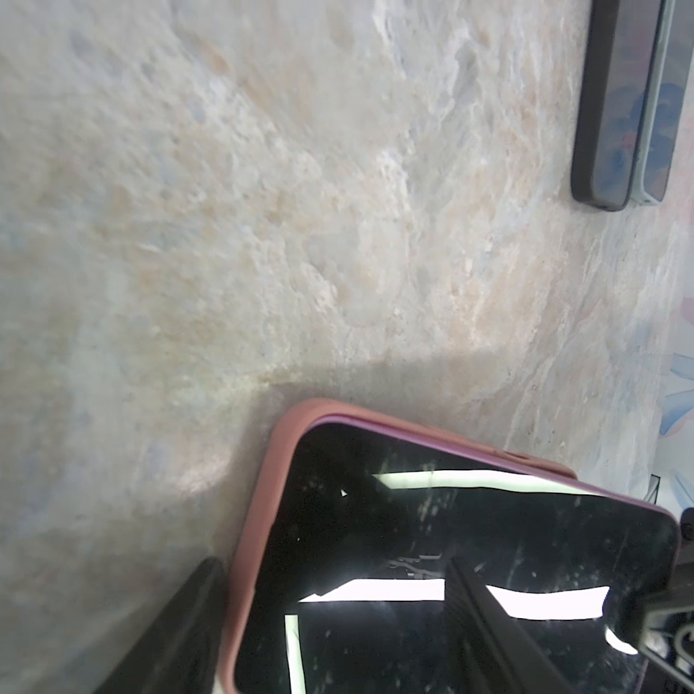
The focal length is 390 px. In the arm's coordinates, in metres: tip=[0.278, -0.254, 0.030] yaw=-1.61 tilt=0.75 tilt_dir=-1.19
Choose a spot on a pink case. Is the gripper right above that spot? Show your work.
Pink case: at (284, 442)
Going straight down, the gripper lands at: (322, 573)
Offset right in the picture ≈ -0.005 m
Offset up in the picture ≈ 0.031 m
Picture right, in the arm's axes = (cos(yaw), sin(yaw)) = (cos(-1.61), sin(-1.61)) = (-0.039, -0.999)
Picture up, in the arm's axes = (-sin(yaw), cos(yaw)) = (0.999, -0.039)
Move = offset right · picture right + offset up · picture up = -0.005 · (-0.039, -0.999) + 0.031 · (0.999, -0.039) = (0.031, 0.004) m
Goal = tip + move = (0.278, -0.254) + (0.031, 0.004) = (0.309, -0.250) m
Distance to move = √(0.031² + 0.004²) = 0.031 m
Lined up (within 0.02 m)? 0.031 ≥ 0.02, so no
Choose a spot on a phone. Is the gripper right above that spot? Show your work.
Phone: at (619, 121)
Going straight down, the gripper lands at: (322, 573)
Offset right in the picture ≈ 0.211 m
Offset up in the picture ≈ 0.145 m
Picture right, in the arm's axes = (cos(yaw), sin(yaw)) = (cos(-1.61), sin(-1.61)) = (-0.039, -0.999)
Picture up, in the arm's axes = (-sin(yaw), cos(yaw)) = (0.999, -0.039)
Move = offset right · picture right + offset up · picture up = 0.211 · (-0.039, -0.999) + 0.145 · (0.999, -0.039) = (0.137, -0.216) m
Goal = tip + move = (0.278, -0.254) + (0.137, -0.216) = (0.415, -0.470) m
Distance to move = √(0.137² + (-0.216)²) = 0.256 m
Lined up (within 0.02 m)? 0.256 ≥ 0.02, so no
